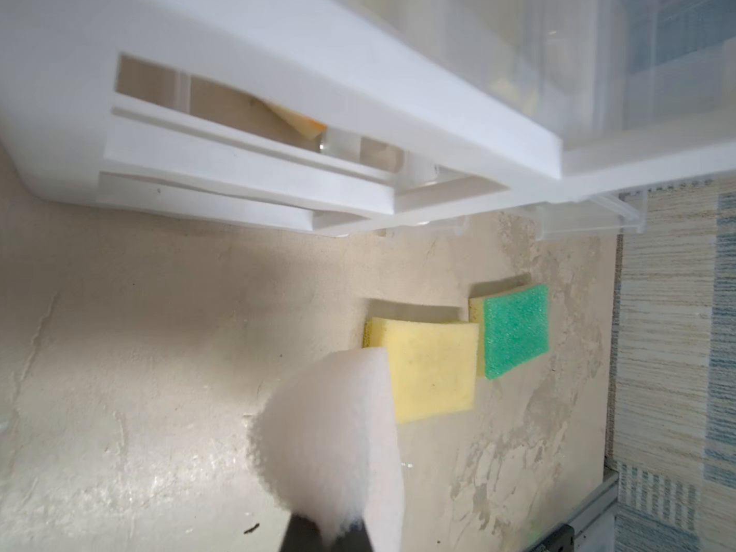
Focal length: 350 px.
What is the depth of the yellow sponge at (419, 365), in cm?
24.4
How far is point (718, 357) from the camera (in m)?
0.518
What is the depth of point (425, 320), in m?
0.291
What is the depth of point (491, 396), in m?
0.354
